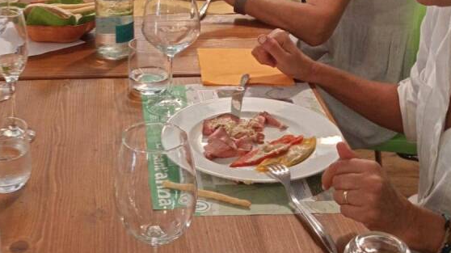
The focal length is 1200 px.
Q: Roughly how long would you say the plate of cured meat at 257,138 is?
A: 9.4 in
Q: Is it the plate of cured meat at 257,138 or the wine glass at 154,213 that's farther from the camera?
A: the plate of cured meat
